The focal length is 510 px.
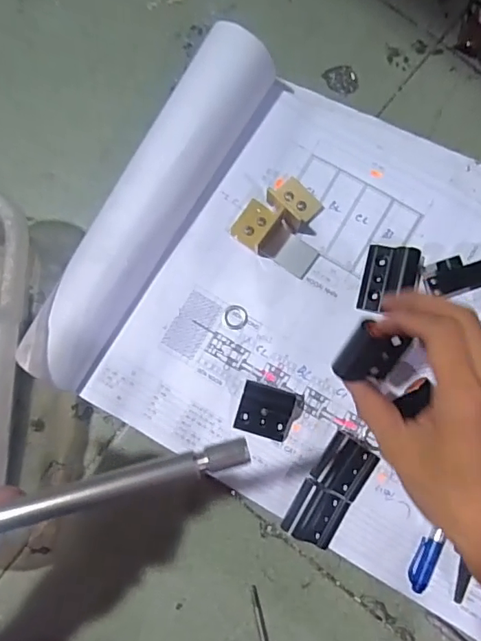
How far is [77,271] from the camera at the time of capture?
371 millimetres

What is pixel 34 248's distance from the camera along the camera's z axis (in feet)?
1.347

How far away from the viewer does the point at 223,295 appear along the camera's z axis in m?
0.404

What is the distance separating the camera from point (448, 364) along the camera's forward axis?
267 millimetres

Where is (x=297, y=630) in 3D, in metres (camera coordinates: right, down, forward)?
(0.043, 0.235, 0.386)

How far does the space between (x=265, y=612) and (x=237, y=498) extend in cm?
8.6

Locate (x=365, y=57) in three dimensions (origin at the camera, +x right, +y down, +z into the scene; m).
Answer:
(0.104, -0.218, 0.423)

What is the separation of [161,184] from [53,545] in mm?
288

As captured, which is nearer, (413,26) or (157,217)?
(157,217)

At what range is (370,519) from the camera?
38.8 centimetres

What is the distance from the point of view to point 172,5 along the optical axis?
42.9cm

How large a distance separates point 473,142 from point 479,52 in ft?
0.250

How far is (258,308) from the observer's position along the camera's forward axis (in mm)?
404

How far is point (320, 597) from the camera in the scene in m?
0.388

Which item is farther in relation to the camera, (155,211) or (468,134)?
(468,134)

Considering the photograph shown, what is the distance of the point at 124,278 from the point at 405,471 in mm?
232

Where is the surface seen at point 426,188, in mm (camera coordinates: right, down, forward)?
(149, -106, 408)

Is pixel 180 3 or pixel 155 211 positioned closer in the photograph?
pixel 155 211

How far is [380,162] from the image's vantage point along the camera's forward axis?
41.2cm

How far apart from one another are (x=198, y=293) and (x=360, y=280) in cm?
12.9

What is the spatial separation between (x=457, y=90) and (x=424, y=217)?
0.111 meters
